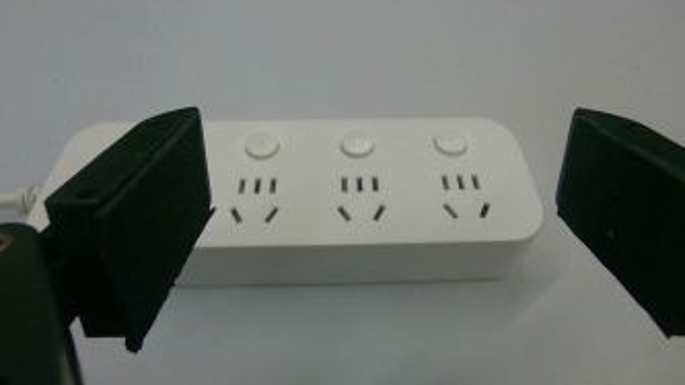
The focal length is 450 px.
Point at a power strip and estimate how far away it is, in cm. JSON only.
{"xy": [358, 200], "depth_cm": 18.1}
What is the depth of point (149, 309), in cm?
7.7
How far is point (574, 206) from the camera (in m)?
0.098
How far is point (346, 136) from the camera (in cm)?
20.2
